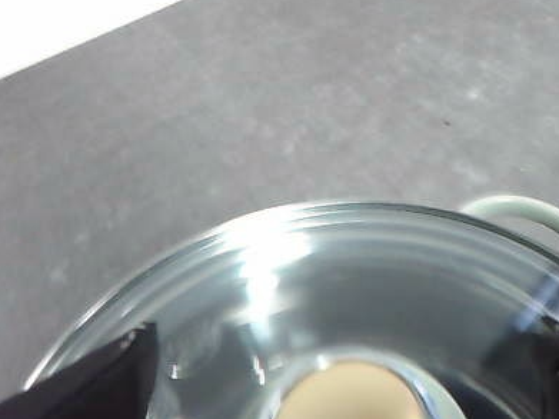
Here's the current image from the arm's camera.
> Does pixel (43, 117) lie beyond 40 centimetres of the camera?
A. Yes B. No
A. Yes
